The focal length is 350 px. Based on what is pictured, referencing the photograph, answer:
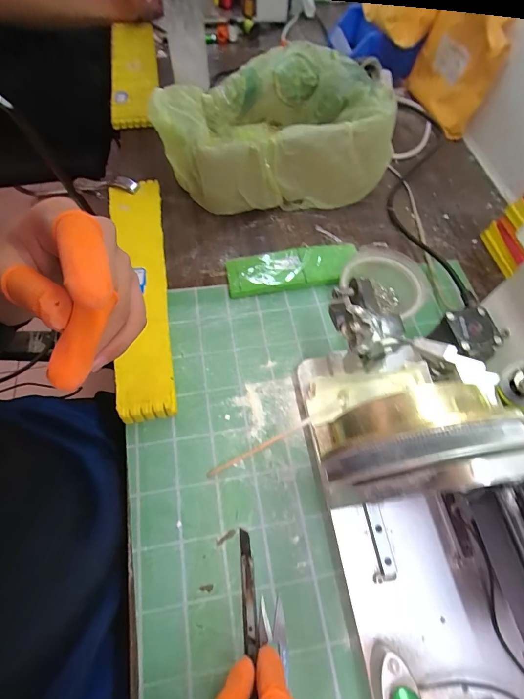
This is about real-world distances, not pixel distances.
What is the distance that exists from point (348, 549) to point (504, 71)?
73.0 cm

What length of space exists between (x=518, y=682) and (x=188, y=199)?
0.642m

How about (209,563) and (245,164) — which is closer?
(209,563)

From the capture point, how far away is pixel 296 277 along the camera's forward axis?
456mm

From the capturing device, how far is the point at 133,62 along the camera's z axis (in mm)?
832

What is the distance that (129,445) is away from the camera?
1.195 ft

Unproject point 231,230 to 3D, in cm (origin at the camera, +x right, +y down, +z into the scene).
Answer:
(-4.5, -17.5, 51.1)

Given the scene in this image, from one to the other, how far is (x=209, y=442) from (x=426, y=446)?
24.4 centimetres

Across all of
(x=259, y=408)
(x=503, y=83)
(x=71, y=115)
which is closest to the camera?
(x=259, y=408)

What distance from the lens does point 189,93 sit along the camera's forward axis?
51.7cm

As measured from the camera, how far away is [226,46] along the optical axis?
93.0cm

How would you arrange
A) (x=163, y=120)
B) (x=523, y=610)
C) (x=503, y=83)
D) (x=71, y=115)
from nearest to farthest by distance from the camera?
(x=523, y=610), (x=163, y=120), (x=503, y=83), (x=71, y=115)

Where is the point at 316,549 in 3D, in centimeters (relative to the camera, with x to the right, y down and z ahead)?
(5.0, 18.7, 32.4)

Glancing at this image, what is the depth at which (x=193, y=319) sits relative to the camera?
1.422 ft

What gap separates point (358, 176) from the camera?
0.489 meters

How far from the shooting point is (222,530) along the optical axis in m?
0.327

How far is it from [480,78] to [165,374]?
2.432 ft

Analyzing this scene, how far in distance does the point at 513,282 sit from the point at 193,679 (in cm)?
42.5

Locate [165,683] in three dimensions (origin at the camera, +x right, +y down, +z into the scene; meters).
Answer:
(-0.077, 0.268, 0.279)

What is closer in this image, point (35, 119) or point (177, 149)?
point (177, 149)

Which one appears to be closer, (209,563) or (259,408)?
(209,563)

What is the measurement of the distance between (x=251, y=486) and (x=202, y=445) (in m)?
0.066

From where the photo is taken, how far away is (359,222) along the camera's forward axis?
0.532m
